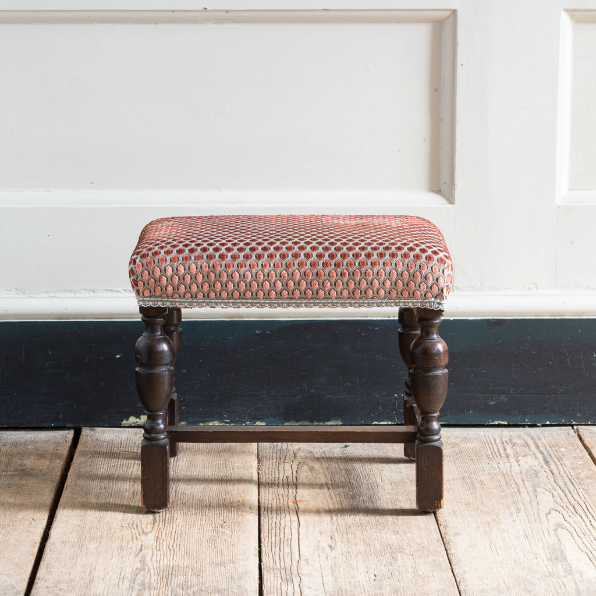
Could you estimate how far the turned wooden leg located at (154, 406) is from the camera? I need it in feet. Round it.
5 feet
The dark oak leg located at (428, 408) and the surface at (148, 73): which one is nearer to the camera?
The dark oak leg located at (428, 408)
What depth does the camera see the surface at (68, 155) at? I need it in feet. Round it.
6 feet
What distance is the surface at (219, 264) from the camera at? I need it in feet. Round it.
5 feet
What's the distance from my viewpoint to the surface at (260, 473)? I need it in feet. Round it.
6 feet
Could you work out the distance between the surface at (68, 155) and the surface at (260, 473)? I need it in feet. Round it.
2 feet
